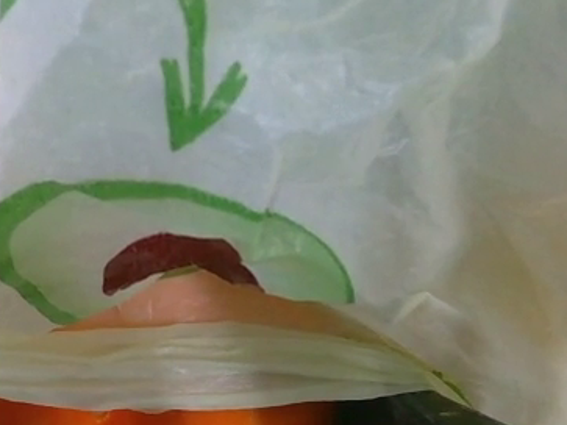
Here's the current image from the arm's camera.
Tell me by how much point (555,388) is farther from the camera than point (402,416). In metres, please.

0.060

What's the straight distance from point (555,388) over to point (516,360)? In metres, please.

0.011

dist point (556,339) to point (402,416)? In metres, please.

0.076

If you stretched a string from point (302,33) straight to point (511,322), how long would it be? In metres, please.

0.083

Work out how far point (511,322) is from the camera's viewpoint. In metres, please.

0.169

Camera-to-point (556,339) range? In metres, please.

0.171

Tell me the distance from the viewpoint to point (302,33). In metres, please.

0.166

what is distance of point (506,35) to the camera
In metres, please.

0.172

